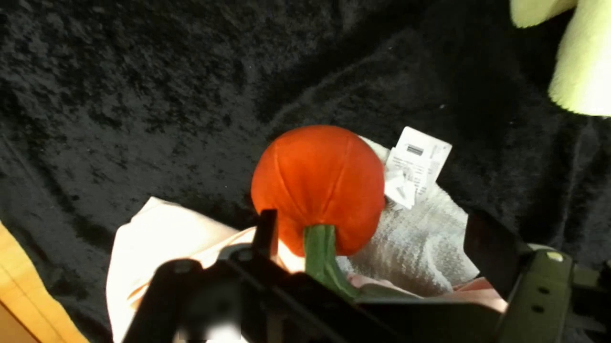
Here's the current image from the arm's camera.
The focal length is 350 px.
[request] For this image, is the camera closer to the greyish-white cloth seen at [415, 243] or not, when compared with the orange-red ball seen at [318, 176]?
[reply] No
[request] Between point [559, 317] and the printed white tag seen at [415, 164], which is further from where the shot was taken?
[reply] printed white tag seen at [415, 164]
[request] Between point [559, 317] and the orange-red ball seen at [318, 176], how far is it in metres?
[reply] 0.115
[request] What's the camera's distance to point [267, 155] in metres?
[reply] 0.194
